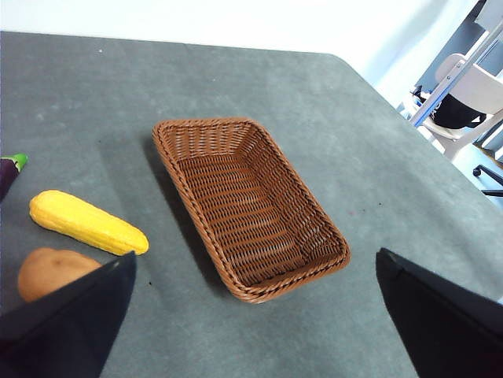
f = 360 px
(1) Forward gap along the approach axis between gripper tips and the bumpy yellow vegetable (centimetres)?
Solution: approx. 24.3 centimetres
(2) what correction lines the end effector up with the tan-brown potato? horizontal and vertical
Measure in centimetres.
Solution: left 19.1 centimetres, then down 11.5 centimetres
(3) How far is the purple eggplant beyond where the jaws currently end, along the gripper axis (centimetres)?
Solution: approx. 29.0 centimetres
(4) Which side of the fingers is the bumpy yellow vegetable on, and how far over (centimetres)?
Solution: left 18.8 centimetres
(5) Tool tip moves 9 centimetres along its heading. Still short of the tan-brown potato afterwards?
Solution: yes
